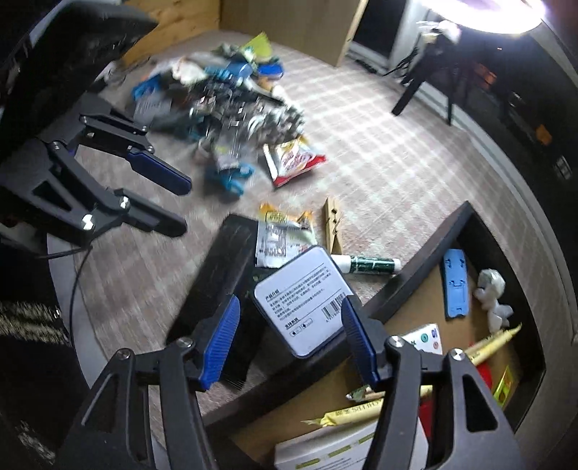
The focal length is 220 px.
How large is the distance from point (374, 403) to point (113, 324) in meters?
0.257

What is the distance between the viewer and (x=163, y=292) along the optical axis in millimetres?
188

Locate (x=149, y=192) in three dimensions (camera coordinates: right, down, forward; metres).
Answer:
(-0.169, -0.058, 0.228)

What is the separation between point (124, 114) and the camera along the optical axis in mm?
123

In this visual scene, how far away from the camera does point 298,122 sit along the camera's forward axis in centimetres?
23.9

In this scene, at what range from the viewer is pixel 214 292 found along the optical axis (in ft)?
0.585

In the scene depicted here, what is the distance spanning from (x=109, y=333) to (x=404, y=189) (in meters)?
0.383

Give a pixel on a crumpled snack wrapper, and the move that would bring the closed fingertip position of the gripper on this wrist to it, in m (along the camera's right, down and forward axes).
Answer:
(282, 235), offset (-0.007, -0.041, 0.069)

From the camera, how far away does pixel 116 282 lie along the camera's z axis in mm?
187

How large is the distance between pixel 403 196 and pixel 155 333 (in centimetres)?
30.9

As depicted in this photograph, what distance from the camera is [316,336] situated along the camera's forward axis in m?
0.155

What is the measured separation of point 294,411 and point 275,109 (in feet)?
1.070

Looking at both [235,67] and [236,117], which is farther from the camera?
[235,67]

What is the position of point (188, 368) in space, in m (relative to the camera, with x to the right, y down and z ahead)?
(-0.036, 0.046, 0.064)

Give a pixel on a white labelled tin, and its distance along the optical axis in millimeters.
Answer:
(303, 300), 163 millimeters

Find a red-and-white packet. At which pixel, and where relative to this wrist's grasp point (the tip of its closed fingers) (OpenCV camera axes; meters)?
(293, 159), offset (0.003, -0.127, 0.111)

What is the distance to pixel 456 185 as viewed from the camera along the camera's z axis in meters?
0.257

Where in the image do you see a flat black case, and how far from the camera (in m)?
(224, 275), 0.184 m

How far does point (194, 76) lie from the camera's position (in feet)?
0.901

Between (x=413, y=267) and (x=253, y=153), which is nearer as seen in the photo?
(x=413, y=267)

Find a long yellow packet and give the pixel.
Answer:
(495,340)

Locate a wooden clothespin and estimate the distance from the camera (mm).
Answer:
[332,224], 210 mm
